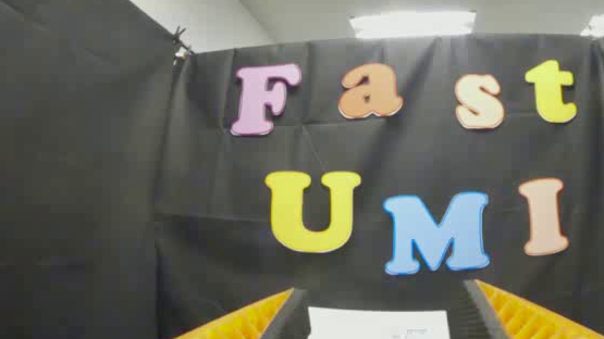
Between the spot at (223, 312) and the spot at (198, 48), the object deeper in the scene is the spot at (198, 48).
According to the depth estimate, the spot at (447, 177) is 1.2 meters from the camera.
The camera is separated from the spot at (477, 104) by 1.2 meters.
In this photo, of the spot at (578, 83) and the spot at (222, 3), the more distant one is the spot at (222, 3).
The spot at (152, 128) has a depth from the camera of 1.5 meters.
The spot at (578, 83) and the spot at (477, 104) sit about 0.5 meters from each other.
